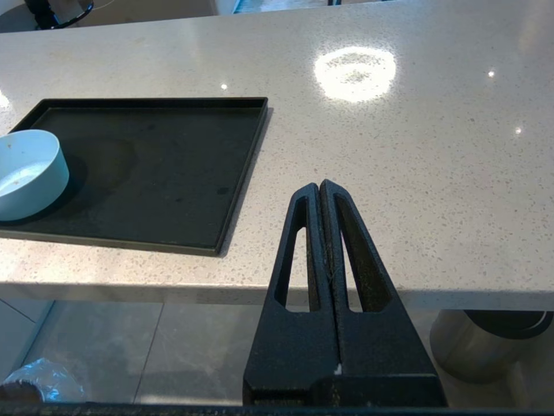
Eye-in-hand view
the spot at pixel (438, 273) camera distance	0.313 m
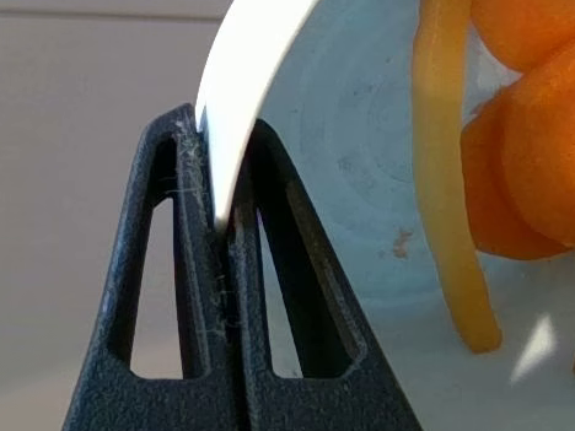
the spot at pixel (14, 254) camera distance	0.296 m
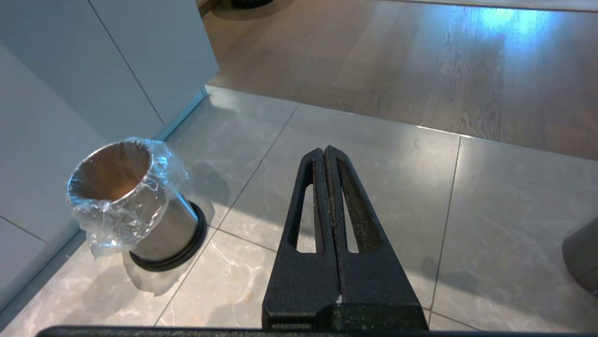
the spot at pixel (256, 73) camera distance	1.309 m
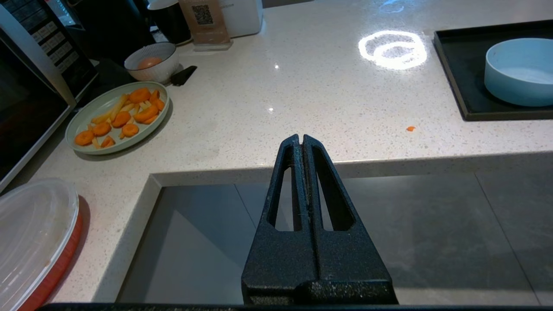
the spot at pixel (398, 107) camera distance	0.449 m
